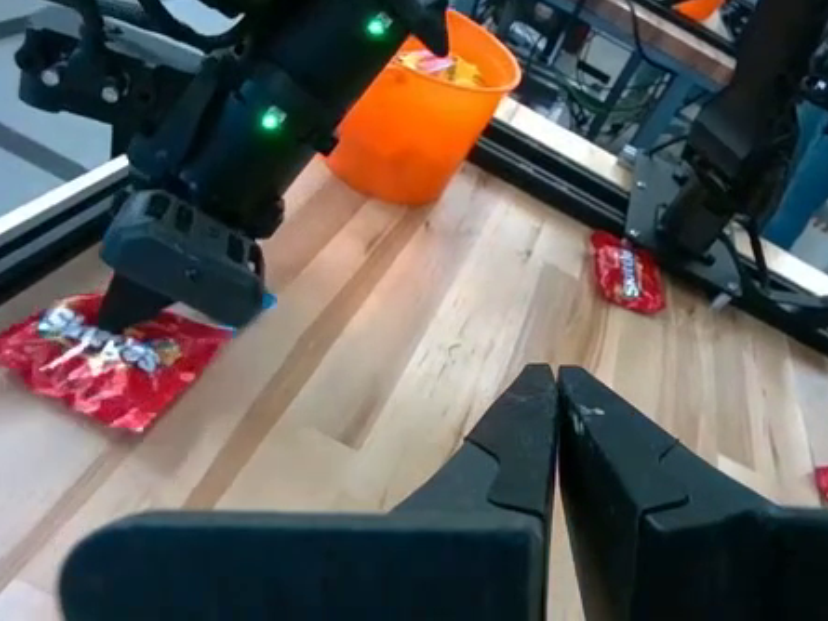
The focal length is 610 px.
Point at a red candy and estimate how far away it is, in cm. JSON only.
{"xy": [626, 268], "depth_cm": 53.3}
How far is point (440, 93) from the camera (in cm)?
40.3
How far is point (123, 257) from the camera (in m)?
0.205
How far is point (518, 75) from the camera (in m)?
0.458
